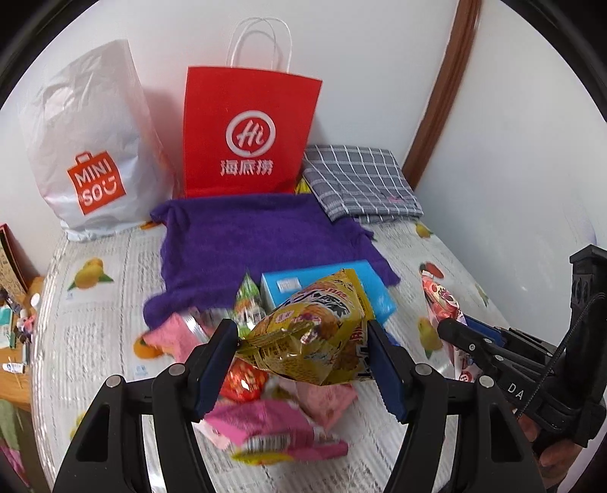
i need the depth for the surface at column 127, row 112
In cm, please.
19.9 centimeters.

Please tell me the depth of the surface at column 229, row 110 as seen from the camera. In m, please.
Somewhere near 0.295 meters.

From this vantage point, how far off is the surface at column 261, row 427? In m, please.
About 0.145 meters.

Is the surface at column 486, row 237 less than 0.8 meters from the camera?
yes

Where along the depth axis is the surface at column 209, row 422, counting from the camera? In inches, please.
6.2 inches or so.

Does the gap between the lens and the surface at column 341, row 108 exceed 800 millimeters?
no

